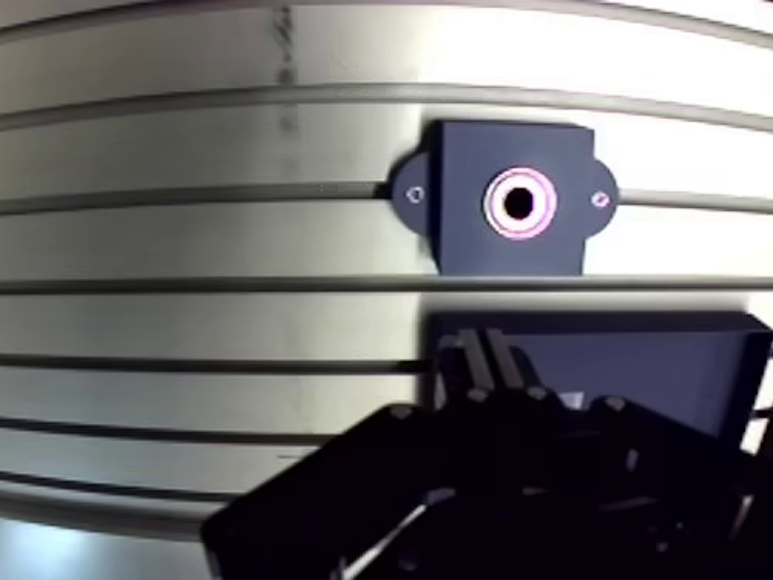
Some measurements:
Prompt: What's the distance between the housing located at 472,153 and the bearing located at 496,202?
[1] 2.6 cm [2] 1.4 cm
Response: [1]

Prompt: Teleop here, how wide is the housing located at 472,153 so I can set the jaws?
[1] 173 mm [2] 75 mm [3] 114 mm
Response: [2]

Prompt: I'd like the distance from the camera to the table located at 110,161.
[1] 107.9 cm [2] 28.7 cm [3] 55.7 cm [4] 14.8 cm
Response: [2]

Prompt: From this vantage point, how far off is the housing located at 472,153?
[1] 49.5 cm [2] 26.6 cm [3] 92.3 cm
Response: [2]

